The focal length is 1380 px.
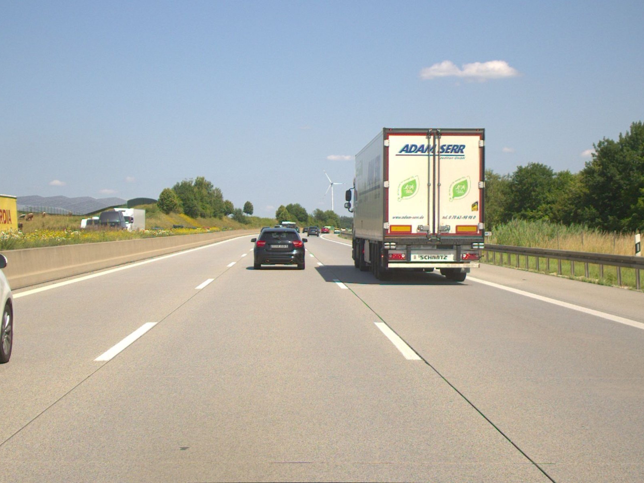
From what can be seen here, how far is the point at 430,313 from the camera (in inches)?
916

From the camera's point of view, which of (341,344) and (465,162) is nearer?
(341,344)

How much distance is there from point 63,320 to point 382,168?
2092cm

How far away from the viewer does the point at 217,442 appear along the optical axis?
373 inches

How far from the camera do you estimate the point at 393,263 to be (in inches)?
1442

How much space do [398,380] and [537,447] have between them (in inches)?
160

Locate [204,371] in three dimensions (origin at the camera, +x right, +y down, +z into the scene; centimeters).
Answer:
(-119, 131, 1396)

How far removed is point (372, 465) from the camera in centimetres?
861

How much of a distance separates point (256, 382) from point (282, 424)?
267 cm

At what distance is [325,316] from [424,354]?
639 cm

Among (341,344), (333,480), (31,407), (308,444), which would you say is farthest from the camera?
(341,344)

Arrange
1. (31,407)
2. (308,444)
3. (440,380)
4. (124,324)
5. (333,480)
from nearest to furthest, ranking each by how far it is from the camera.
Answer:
(333,480) → (308,444) → (31,407) → (440,380) → (124,324)

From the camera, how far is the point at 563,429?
10.3 m

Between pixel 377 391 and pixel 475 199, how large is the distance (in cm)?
2213

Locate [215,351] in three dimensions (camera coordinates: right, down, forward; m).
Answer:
(-1.27, 1.29, 16.33)

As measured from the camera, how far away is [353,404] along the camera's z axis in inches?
453

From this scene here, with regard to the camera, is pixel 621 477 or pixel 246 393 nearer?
pixel 621 477

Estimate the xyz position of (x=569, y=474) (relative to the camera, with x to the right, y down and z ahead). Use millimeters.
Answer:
(1510, 1411, 8445)

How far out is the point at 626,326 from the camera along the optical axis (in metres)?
20.8

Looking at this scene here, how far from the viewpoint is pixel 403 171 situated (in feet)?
112

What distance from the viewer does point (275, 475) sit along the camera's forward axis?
8.21 metres

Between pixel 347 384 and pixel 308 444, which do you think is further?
pixel 347 384

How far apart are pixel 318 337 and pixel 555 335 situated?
333 centimetres
